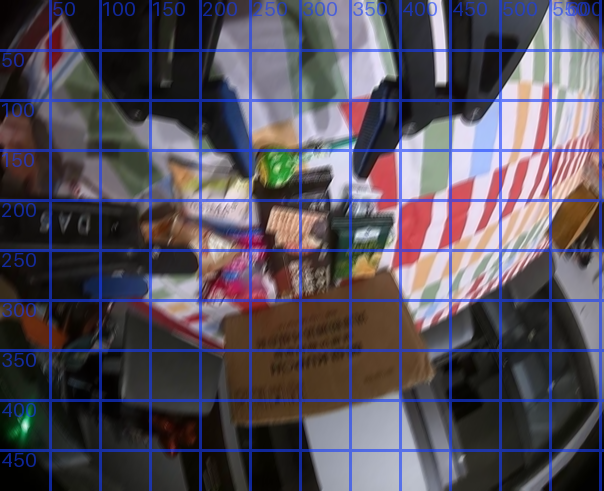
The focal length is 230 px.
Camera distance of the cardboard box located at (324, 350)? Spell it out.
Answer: twenty-three centimetres
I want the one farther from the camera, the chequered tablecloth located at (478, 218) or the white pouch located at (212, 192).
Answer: the chequered tablecloth
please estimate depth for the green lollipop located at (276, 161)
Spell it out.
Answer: thirteen centimetres
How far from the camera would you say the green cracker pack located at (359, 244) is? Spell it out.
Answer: nineteen centimetres
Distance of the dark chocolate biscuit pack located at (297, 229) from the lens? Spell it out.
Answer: eighteen centimetres
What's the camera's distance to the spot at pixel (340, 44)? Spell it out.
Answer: ten centimetres
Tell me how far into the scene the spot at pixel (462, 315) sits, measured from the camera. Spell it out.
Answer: sixty-five centimetres
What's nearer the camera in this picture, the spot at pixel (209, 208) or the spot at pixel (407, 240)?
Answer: the spot at pixel (209, 208)
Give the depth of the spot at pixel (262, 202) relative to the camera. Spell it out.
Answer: sixteen centimetres
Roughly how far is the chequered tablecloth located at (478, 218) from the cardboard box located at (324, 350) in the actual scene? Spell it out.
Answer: twenty-seven centimetres
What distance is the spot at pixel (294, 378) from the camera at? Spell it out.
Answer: twenty-one centimetres
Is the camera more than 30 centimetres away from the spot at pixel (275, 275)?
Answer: nope
